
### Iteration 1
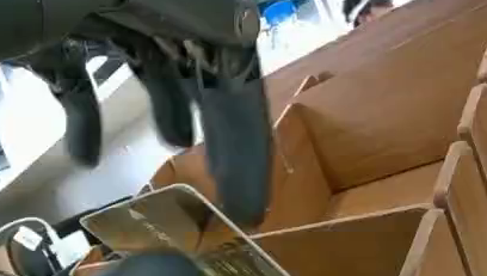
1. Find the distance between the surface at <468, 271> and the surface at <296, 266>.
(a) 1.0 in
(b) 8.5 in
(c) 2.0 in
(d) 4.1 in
(c) 2.0 in
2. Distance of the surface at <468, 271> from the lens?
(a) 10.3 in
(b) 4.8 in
(b) 4.8 in
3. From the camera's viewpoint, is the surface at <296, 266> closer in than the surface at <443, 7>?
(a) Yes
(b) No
(a) Yes

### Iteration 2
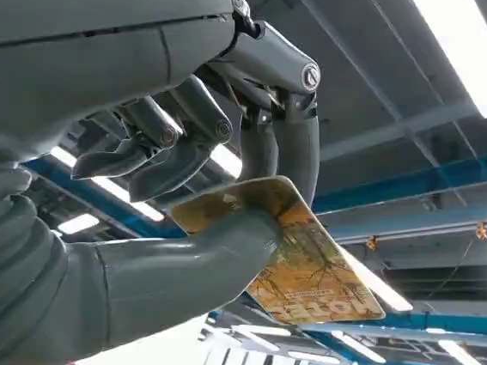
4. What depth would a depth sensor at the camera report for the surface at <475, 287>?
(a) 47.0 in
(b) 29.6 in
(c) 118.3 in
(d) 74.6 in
(c) 118.3 in
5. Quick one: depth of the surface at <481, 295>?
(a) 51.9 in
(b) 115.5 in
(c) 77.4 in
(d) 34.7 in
(b) 115.5 in
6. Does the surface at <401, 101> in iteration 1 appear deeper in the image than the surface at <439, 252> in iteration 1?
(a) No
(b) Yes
(b) Yes
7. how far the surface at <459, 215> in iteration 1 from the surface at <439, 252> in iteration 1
0.5 in.
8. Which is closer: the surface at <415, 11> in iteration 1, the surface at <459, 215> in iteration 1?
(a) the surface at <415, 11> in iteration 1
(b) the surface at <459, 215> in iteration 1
(b) the surface at <459, 215> in iteration 1
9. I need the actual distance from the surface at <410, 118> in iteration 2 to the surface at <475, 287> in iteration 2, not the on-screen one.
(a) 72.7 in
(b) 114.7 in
(a) 72.7 in
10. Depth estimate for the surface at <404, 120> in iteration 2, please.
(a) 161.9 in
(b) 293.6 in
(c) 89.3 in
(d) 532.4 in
(c) 89.3 in
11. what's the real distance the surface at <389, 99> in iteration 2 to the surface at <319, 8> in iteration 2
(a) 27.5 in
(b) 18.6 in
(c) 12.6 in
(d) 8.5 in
(a) 27.5 in
